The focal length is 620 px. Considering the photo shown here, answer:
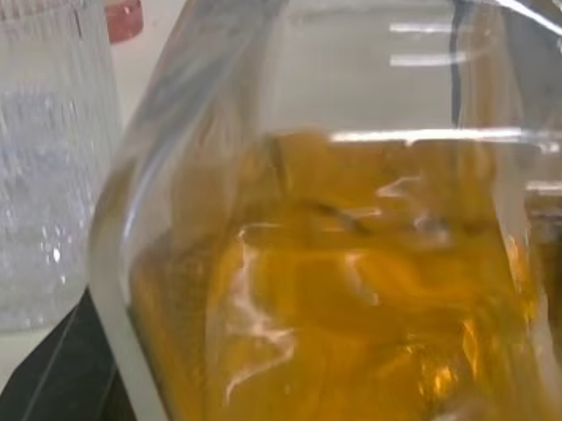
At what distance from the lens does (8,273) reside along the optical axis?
17.5 cm

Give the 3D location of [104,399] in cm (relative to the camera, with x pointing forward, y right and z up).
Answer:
(6.0, -1.6, -1.7)

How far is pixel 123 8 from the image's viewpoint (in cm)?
38.9

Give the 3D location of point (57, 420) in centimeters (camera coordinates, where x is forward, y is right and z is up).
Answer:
(5.9, -2.0, -1.9)

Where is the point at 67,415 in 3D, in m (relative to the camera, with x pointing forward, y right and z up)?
(0.059, -0.019, -0.019)

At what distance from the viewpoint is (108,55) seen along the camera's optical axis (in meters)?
0.18

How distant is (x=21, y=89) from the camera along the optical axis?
0.15m

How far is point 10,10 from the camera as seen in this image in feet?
0.63

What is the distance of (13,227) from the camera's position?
16.9 cm

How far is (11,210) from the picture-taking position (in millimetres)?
166

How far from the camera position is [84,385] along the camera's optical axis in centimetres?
6.1

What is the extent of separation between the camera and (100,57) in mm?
175
